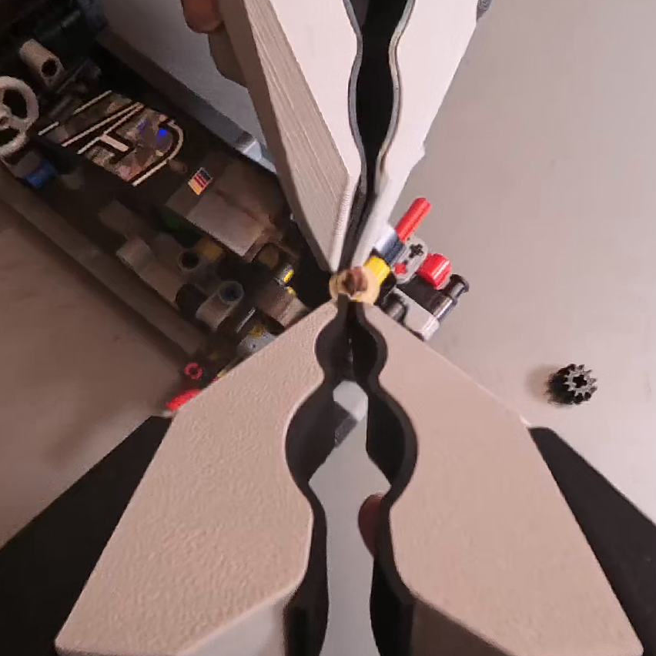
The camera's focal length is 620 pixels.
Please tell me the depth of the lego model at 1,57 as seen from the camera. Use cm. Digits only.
19.3
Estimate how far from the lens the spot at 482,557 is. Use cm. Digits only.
7.2
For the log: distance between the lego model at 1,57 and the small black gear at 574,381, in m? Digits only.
0.202
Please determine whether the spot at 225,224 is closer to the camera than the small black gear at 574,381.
Yep.
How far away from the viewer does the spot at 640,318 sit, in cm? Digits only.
21.2
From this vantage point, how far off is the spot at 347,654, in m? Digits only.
0.175
